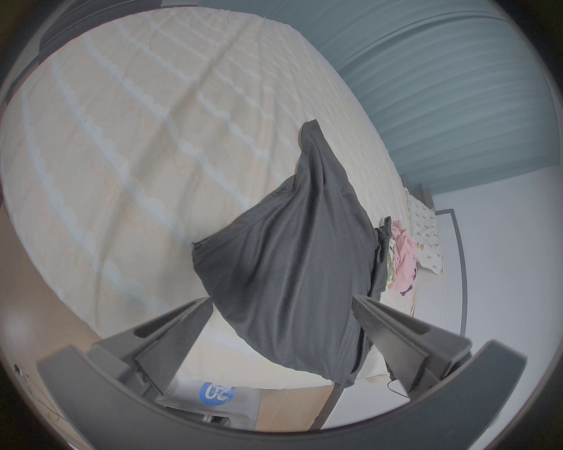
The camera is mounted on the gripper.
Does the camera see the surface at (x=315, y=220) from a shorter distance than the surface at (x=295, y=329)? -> No.
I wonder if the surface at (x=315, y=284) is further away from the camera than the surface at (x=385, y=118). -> No.
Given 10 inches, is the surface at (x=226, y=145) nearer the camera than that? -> Yes.
